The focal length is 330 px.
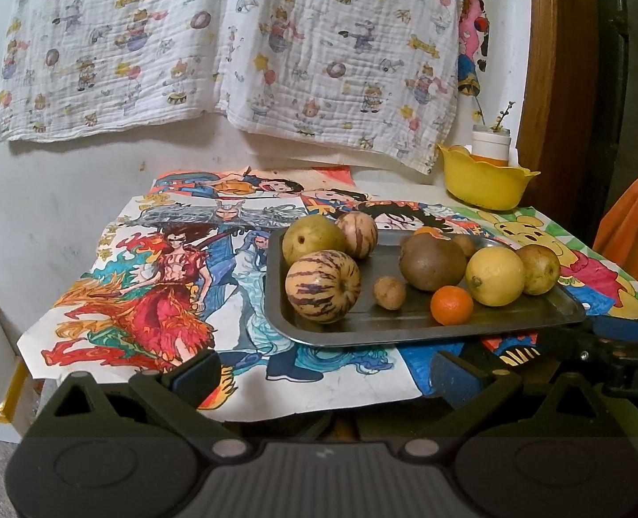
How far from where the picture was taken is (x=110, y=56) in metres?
0.421

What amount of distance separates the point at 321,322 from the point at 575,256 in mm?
482

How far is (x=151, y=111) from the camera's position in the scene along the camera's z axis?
18.96 inches

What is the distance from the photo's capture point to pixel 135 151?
1.740 ft

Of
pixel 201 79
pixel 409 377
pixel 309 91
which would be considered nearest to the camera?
pixel 409 377

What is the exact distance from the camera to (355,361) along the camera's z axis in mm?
201

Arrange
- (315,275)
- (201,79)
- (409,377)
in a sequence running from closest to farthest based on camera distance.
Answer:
(409,377) < (315,275) < (201,79)

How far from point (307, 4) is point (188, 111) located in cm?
29.1

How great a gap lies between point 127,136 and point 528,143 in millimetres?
839

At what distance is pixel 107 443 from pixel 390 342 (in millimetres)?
178

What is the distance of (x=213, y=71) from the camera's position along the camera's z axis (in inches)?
19.35

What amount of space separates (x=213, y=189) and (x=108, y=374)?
16.36 inches

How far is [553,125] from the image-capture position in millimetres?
548

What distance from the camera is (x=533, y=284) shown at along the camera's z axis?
0.271 metres

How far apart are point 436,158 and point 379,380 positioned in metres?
0.592

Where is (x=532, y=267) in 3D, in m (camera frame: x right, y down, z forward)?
(0.206, 0.007, 0.270)

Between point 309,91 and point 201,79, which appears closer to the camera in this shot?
point 201,79

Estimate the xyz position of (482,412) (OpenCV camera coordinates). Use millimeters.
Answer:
(39, 36, 64)

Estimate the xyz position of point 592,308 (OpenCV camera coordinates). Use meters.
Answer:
(0.285, 0.048, 0.251)

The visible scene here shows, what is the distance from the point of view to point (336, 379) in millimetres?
184

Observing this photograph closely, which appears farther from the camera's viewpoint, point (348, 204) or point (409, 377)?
point (348, 204)

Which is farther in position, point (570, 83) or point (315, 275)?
point (570, 83)

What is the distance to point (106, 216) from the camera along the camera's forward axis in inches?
22.21
